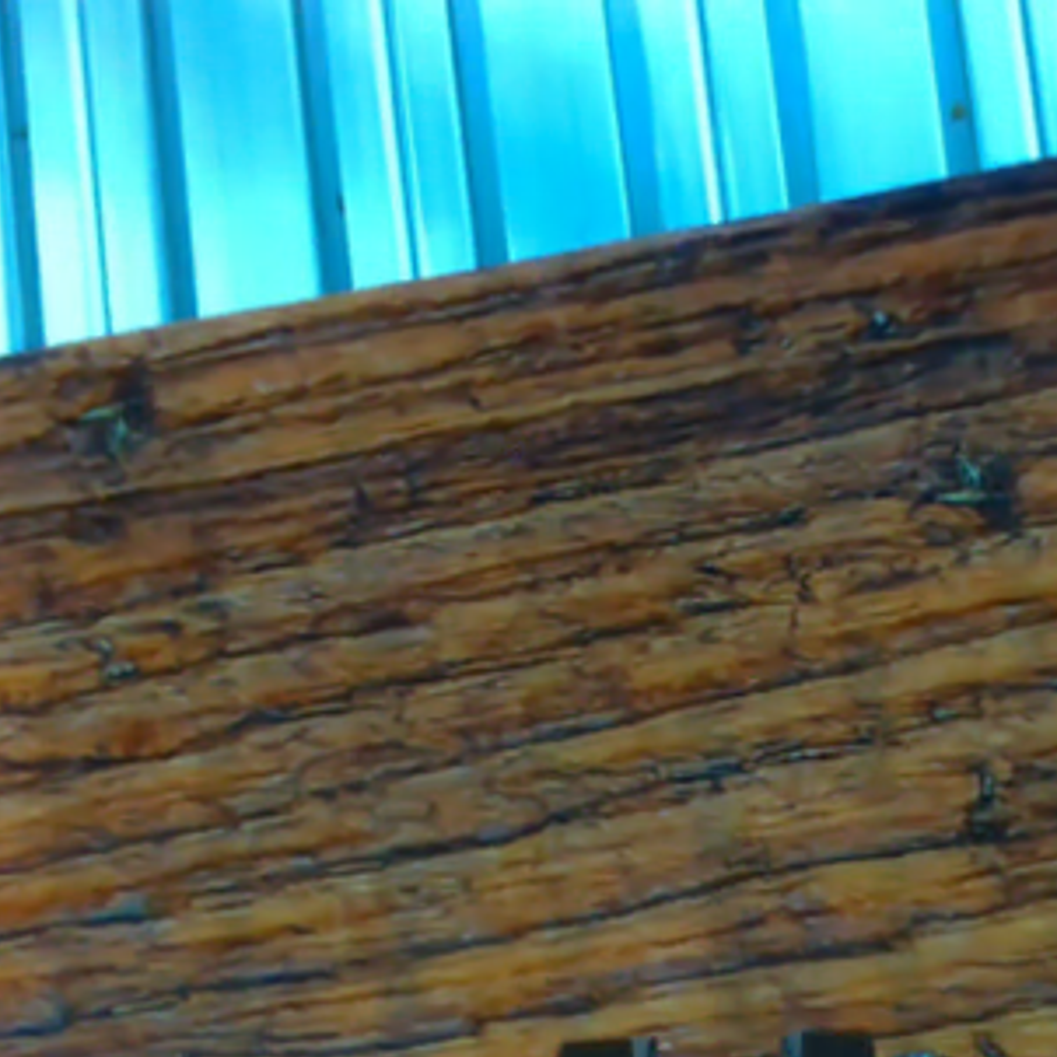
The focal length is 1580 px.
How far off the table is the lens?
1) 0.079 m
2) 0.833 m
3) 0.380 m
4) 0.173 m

3

